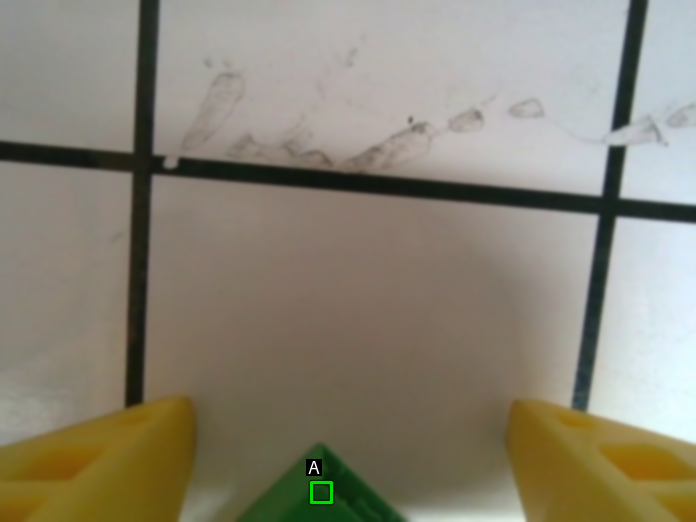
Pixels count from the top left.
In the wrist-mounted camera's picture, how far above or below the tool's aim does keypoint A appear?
Nudge it 0.4 centimetres down.

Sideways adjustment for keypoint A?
Approximately 0.6 centimetres left.

